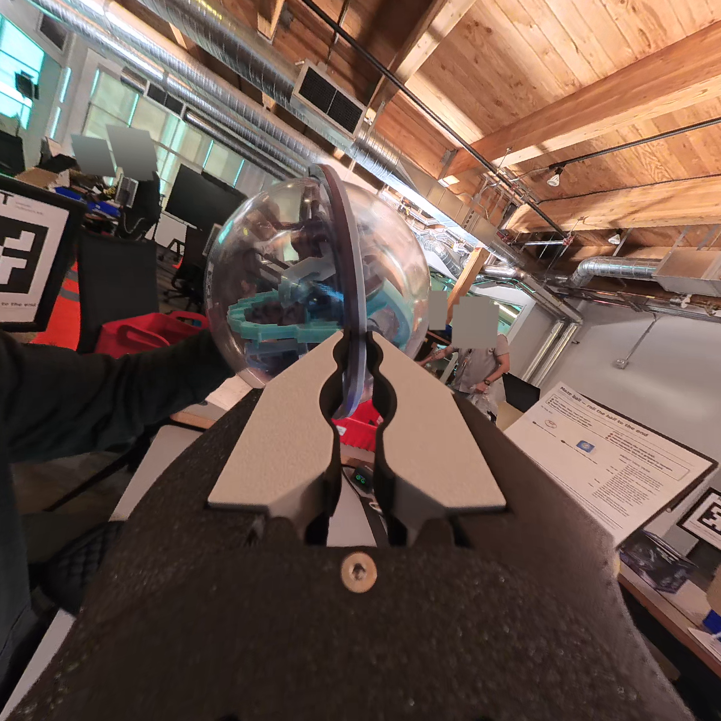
the camera and point (383, 91) less than 7.2 m apart?
(A) No
(B) Yes
B
Point (101, 254) or point (483, 490): which one is farther away from the camera?
(A) point (483, 490)
(B) point (101, 254)
B
In this picture, how far from the camera is point (705, 434)?
(A) 6.70 m
(B) 3.32 m
B
Is point (689, 368) less than 8.8 m from the camera?
(A) Yes
(B) No
A
